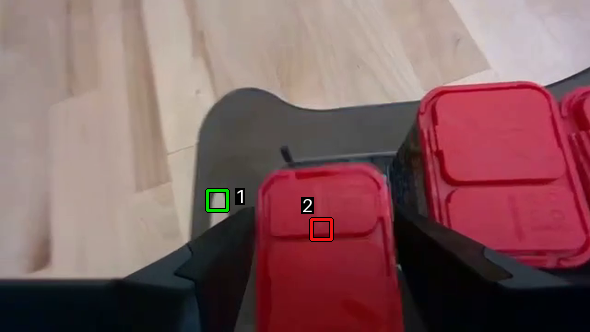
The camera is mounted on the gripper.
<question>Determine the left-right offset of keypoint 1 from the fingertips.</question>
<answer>Looks like 2.5 inches left.</answer>
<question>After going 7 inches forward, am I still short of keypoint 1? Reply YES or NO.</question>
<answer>NO.</answer>
